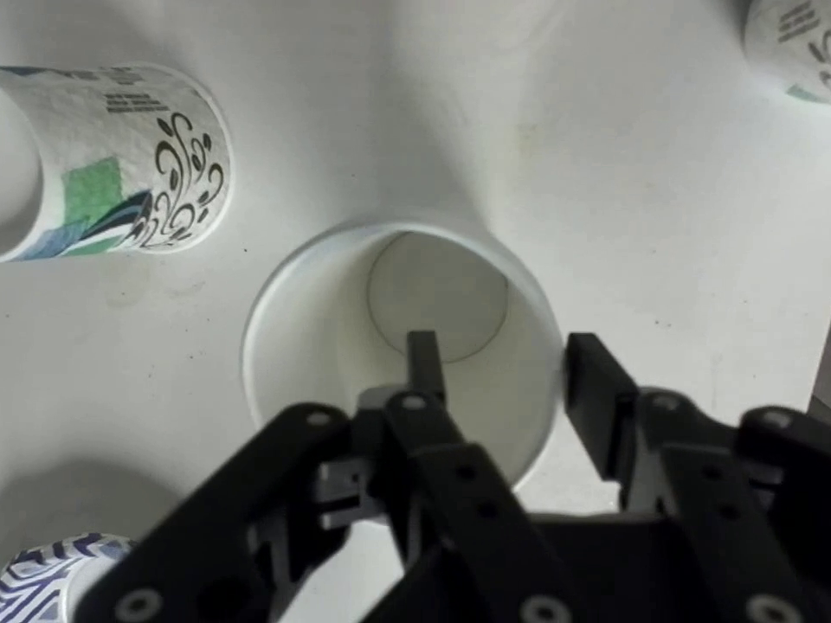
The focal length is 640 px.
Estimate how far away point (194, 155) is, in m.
0.268
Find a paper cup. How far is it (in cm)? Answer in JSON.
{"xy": [46, 163], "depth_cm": 19.4}
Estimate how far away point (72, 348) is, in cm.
33.8
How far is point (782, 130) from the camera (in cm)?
26.0
